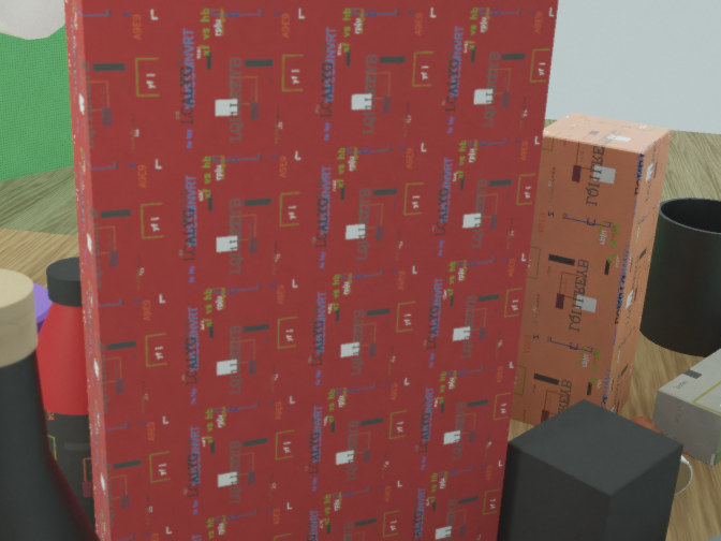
By my estimate, the mug at (704,274) is 764 mm from the camera.
By my estimate, the point at (101,114) is 378 mm from the camera.
The distance from the camera to the point at (264,360) is 442 mm.
